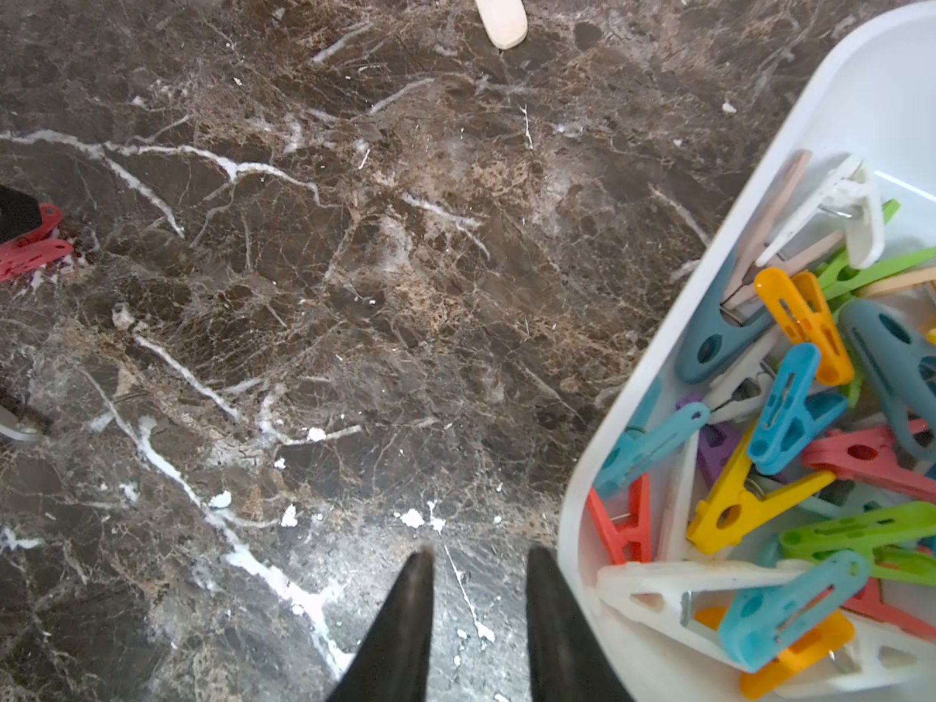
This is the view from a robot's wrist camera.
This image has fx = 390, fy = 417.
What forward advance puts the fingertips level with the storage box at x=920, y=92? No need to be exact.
Approximately 117mm.
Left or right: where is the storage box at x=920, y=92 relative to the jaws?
Right.
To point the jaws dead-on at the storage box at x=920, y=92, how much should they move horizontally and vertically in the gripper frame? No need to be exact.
171mm to the right, 103mm up.
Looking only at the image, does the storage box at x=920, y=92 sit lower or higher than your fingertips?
Higher.
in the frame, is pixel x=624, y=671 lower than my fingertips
Yes.
